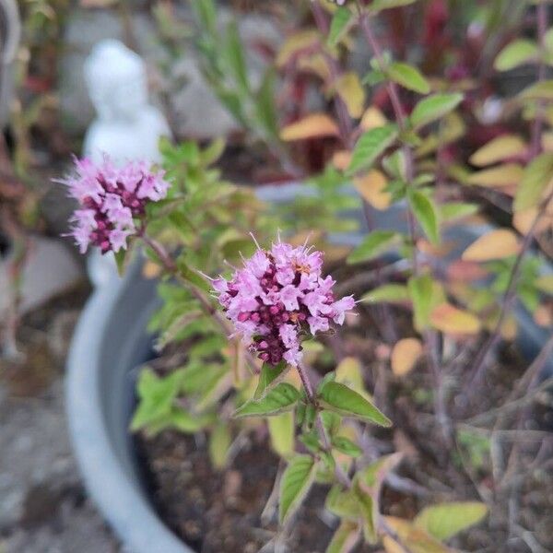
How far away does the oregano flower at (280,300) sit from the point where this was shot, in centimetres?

19.9 centimetres

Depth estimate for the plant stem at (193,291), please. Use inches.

9.8 inches

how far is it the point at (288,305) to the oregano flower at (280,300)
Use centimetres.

0.2 centimetres

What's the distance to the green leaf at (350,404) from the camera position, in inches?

8.5 inches

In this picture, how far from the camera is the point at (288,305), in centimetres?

19.9 centimetres

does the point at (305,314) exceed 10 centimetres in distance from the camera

Yes

